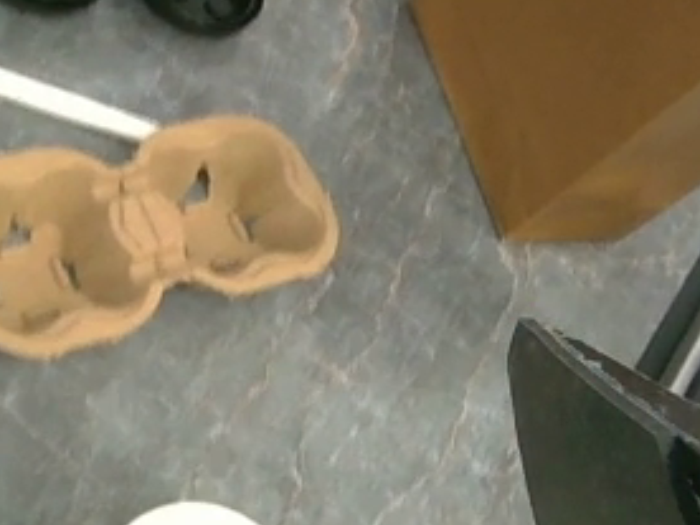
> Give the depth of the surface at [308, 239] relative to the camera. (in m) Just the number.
0.54
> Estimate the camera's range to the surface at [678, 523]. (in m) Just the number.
0.10
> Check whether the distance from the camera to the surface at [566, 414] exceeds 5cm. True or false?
True.
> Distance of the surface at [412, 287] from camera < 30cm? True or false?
False.
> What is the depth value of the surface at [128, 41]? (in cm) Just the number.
60
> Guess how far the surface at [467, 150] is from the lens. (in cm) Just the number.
70
